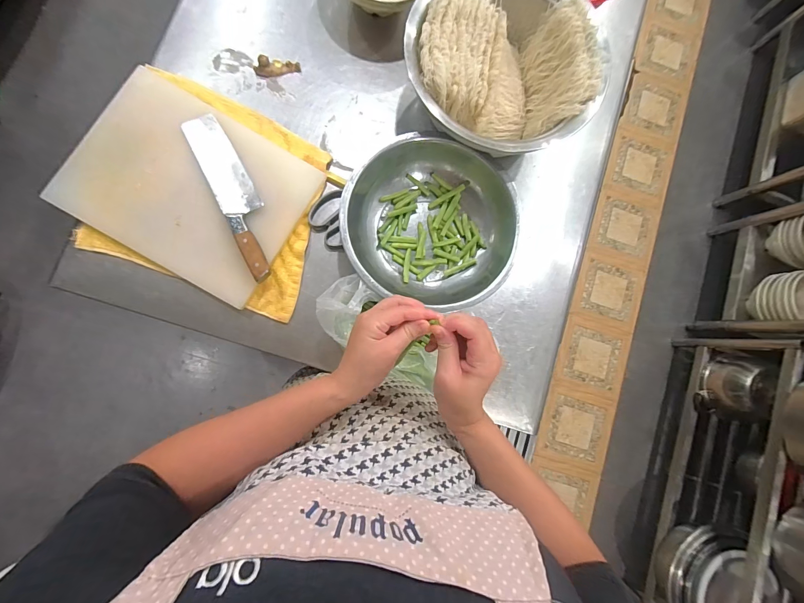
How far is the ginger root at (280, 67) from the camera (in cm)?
63.5
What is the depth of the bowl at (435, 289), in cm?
61.0
